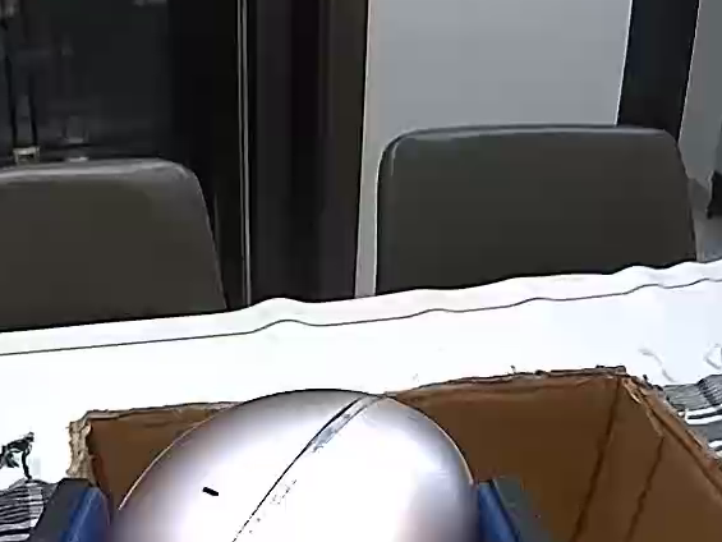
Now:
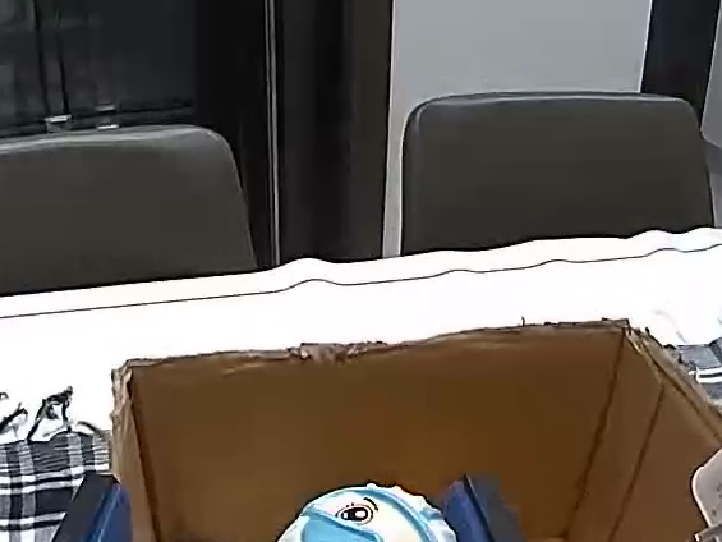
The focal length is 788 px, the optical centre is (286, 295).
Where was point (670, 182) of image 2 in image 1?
[652, 216]
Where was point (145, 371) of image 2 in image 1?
[105, 423]
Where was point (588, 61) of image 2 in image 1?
[564, 94]
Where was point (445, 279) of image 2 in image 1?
[422, 319]
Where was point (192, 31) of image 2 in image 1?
[163, 63]
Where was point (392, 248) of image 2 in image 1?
[367, 287]
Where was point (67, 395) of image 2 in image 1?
[27, 442]
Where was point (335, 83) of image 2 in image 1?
[308, 117]
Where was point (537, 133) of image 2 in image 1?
[516, 167]
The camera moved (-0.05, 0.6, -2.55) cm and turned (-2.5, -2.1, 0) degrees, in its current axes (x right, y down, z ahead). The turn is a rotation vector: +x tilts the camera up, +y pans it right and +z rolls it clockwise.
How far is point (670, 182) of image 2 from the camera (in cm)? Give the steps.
Match in image 1: (652, 216)
Lens distortion: too large to triangulate
Depth ≈ 78.6 cm
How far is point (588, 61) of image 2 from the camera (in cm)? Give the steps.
Match in image 1: (564, 94)
Lens distortion: too large to triangulate
Depth ≈ 153.8 cm
